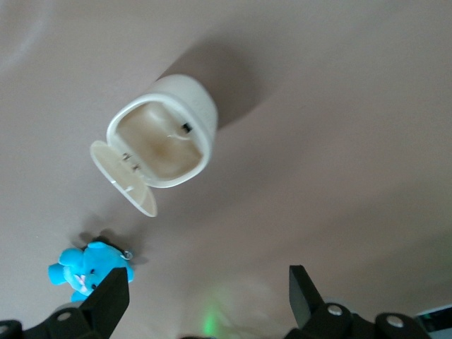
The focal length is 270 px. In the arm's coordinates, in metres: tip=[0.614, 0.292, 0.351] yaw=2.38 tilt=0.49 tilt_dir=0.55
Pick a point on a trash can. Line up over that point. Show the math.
Trash can: at (165, 134)
Spot straight below the gripper: (250, 81)
Gap right in the picture ≈ -0.130 m
Gap up in the picture ≈ -0.066 m
Picture right, in the arm's axes = (cos(yaw), sin(yaw)) = (cos(2.38), sin(2.38)) = (-0.724, 0.690)
Picture up, in the arm's axes = (-sin(yaw), cos(yaw)) = (-0.690, -0.724)
Move = gap right · picture right + gap up · picture up = -0.130 · (-0.724, 0.690) + (-0.066) · (-0.690, -0.724) = (0.140, -0.042) m
New position = tip + move = (0.614, 0.292) + (0.140, -0.042) = (0.754, 0.250) m
Length of the move = √(0.140² + (-0.042)²) = 0.146 m
Lined up to begin with (within 0.02 m)? 0.146 ≥ 0.02, so no
